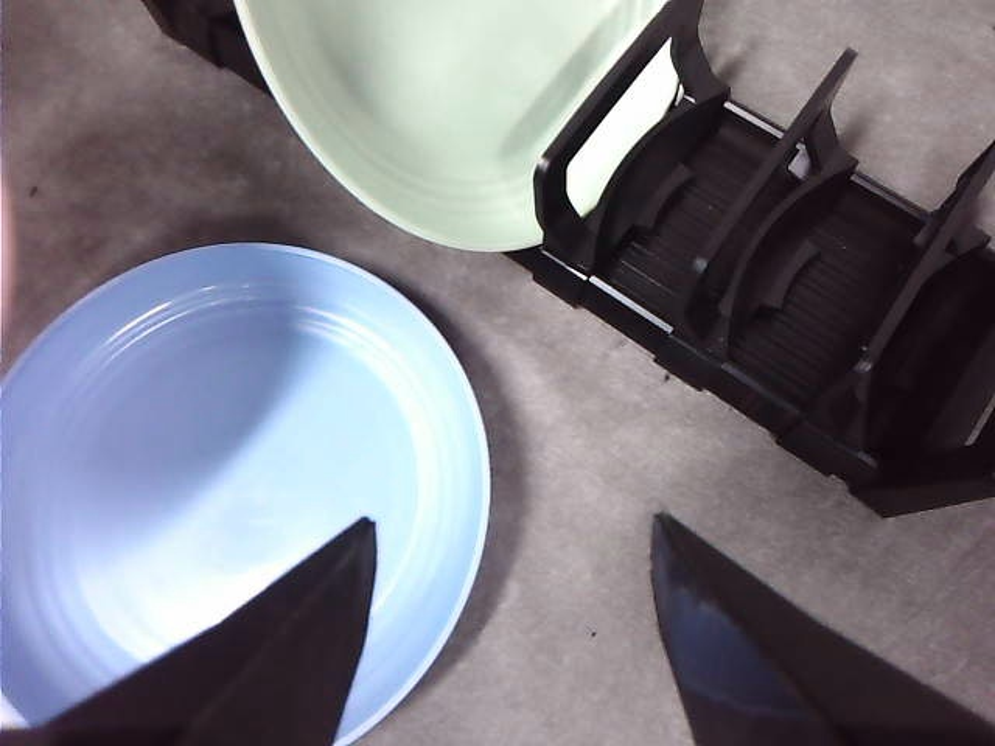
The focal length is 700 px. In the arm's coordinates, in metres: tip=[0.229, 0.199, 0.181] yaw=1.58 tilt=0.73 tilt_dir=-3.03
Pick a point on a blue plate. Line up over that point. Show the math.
Blue plate: pixel (219, 468)
Going straight down, the gripper lands at: (545, 590)
Offset right in the image ≈ -0.129 m
Offset up in the image ≈ 0.046 m
Image right, in the arm's axes = (cos(yaw), sin(yaw)) = (cos(1.58), sin(1.58)) = (-0.009, 1.000)
Image up, in the arm's axes = (-sin(yaw), cos(yaw)) = (-1.000, -0.009)
Move = offset right * image right + offset up * image up = -0.129 * (-0.009, 1.000) + 0.046 * (-1.000, -0.009) = (-0.045, -0.129) m
New position = tip + move = (0.229, 0.199) + (-0.045, -0.129) = (0.184, 0.070) m
Distance to move = sqrt((-0.045)^2 + (-0.129)^2) = 0.137 m
Lined up already (within 0.02 m)? 0.137 >= 0.02, so no
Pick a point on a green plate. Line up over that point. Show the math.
Green plate: pixel (453, 109)
Going straight down, the gripper lands at: (545, 590)
Offset right in the image ≈ -0.032 m
Offset up in the image ≈ 0.175 m
Image right, in the arm's axes = (cos(yaw), sin(yaw)) = (cos(1.58), sin(1.58)) = (-0.009, 1.000)
Image up, in the arm's axes = (-sin(yaw), cos(yaw)) = (-1.000, -0.009)
Move = offset right * image right + offset up * image up = -0.032 * (-0.009, 1.000) + 0.175 * (-1.000, -0.009) = (-0.175, -0.034) m
New position = tip + move = (0.229, 0.199) + (-0.175, -0.034) = (0.054, 0.165) m
Distance to move = sqrt((-0.175)^2 + (-0.034)^2) = 0.178 m
Lined up already (within 0.02 m)? 0.178 >= 0.02, so no
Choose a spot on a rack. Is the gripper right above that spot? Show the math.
Rack: pixel (778, 264)
Going straight down, the gripper lands at: (545, 590)
Offset right in the image ≈ 0.097 m
Offset up in the image ≈ 0.128 m
Image right, in the arm's axes = (cos(yaw), sin(yaw)) = (cos(1.58), sin(1.58)) = (-0.009, 1.000)
Image up, in the arm's axes = (-sin(yaw), cos(yaw)) = (-1.000, -0.009)
Move = offset right * image right + offset up * image up = 0.097 * (-0.009, 1.000) + 0.128 * (-1.000, -0.009) = (-0.129, 0.096) m
New position = tip + move = (0.229, 0.199) + (-0.129, 0.096) = (0.100, 0.295) m
Distance to move = sqrt((-0.129)^2 + 0.096^2) = 0.161 m
Lined up (within 0.02 m)? 0.161 >= 0.02, so no
